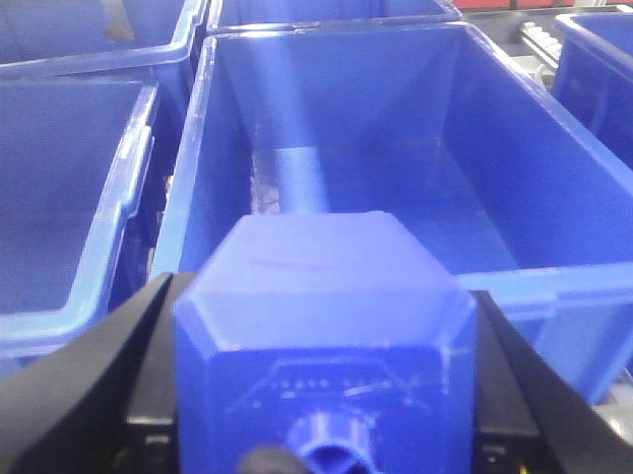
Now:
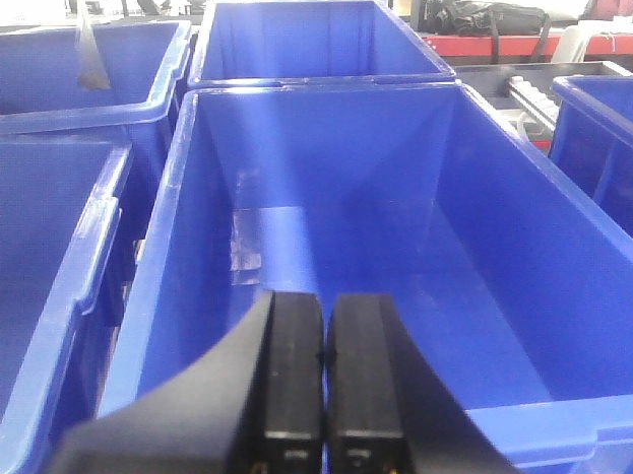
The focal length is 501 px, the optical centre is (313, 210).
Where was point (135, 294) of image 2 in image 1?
[171, 198]
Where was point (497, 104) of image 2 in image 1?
[510, 50]
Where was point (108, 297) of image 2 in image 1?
[146, 211]
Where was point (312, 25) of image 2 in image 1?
out of view
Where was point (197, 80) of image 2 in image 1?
[215, 26]
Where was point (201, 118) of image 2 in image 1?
[220, 61]
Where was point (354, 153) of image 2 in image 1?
[364, 94]
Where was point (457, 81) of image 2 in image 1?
[463, 21]
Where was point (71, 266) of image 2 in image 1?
[116, 179]
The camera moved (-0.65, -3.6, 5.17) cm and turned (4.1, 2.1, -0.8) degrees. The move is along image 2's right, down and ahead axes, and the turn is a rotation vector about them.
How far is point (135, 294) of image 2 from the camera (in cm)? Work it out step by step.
In image 1: (171, 198)
Lens distortion: small
Corrected for the turn = (171, 198) rotated by (-4.1, -2.1, 0.8) degrees = (151, 232)
Disparity in y = 232 - 294 = -62 px
Pixels from centre = 232 - 210 = 22 px
Depth = (focal length * move down - pixels from centre * move ahead) / disparity = (501 * (-3.6) - 22 * 5.17) / (-62) = (-1803.6 - 113.74) / (-62) = -1917.34 / (-62) = 30.9 cm
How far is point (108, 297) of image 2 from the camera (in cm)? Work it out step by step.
In image 1: (146, 211)
Lens distortion: small
Corrected for the turn = (146, 211) rotated by (-4.1, -2.1, 0.8) degrees = (125, 245)
Disparity in y = 245 - 297 = -52 px
Pixels from centre = 245 - 210 = 35 px
Depth = (focal length * move down - pixels from centre * move ahead) / disparity = (501 * (-3.6) - 35 * 5.17) / (-52) = (-1803.6 - 180.95) / (-52) = -1984.55 / (-52) = 38.2 cm
